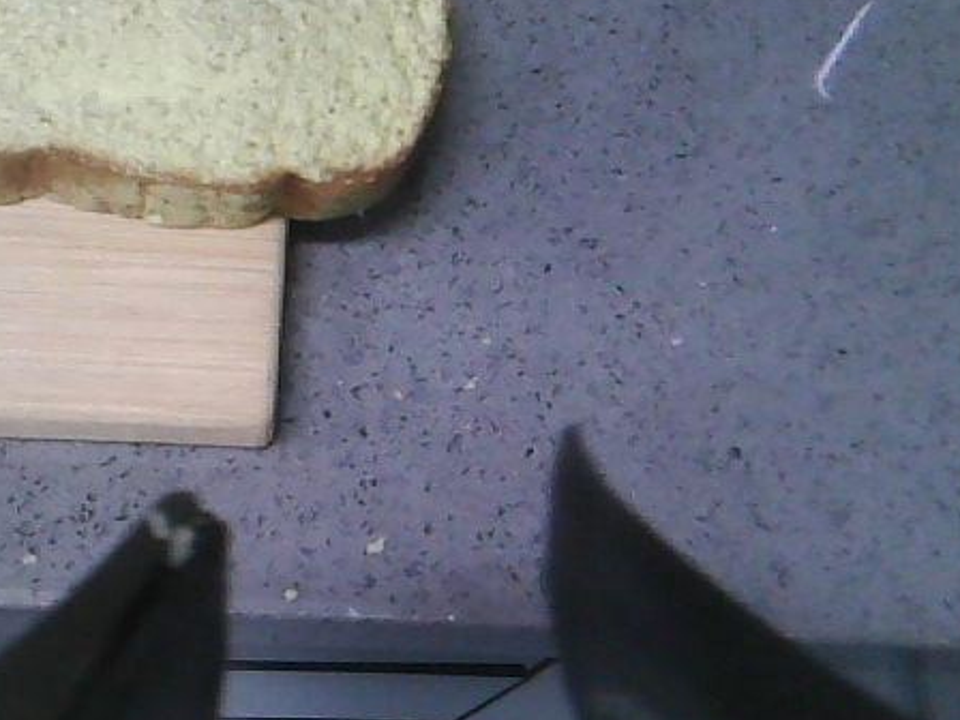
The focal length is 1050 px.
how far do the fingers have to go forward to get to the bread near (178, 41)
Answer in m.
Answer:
0.181
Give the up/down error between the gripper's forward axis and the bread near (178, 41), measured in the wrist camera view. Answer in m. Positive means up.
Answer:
0.031
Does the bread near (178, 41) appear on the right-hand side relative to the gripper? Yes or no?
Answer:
No.
